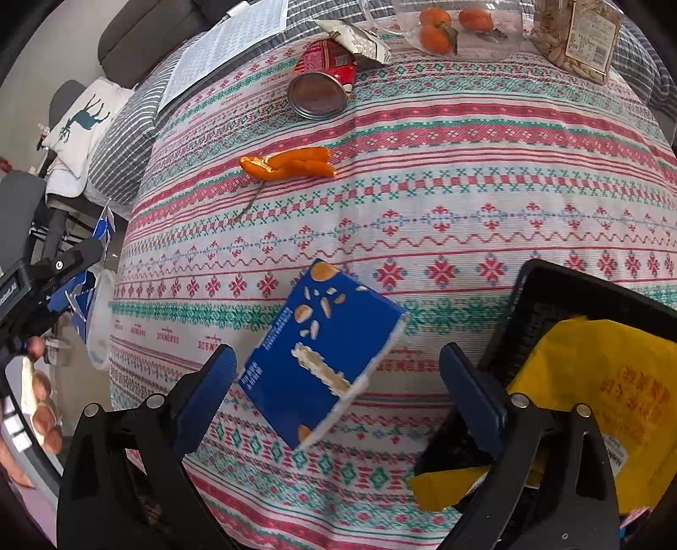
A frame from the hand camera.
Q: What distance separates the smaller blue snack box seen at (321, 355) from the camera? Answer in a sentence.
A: The estimated depth of the smaller blue snack box seen at (321, 355) from the camera is 11.8 cm.
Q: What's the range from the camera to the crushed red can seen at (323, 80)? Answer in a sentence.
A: The crushed red can seen at (323, 80) sits 15.7 cm from the camera.
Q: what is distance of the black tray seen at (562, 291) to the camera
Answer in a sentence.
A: From the look of it, the black tray seen at (562, 291) is 8.1 cm from the camera.
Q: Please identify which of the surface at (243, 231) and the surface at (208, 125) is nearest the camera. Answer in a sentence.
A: Of the two, the surface at (243, 231) and the surface at (208, 125), the one nearest the camera is the surface at (243, 231).
